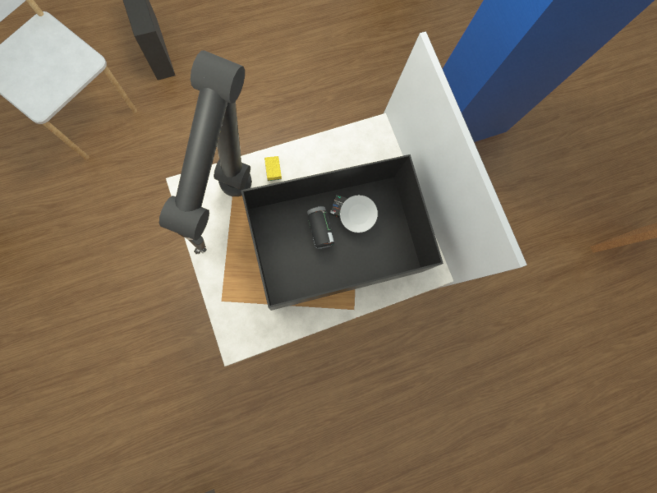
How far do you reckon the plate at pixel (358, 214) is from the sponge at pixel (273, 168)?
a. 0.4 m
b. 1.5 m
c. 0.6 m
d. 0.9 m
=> a
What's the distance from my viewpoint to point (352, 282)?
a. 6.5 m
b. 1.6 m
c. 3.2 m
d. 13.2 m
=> b
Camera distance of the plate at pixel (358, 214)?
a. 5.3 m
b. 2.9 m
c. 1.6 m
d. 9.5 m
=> c
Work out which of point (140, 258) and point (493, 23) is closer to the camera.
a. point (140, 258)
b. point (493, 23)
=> b
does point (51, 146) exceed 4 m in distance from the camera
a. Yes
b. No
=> b
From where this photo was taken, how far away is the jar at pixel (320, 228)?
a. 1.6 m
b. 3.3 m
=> a
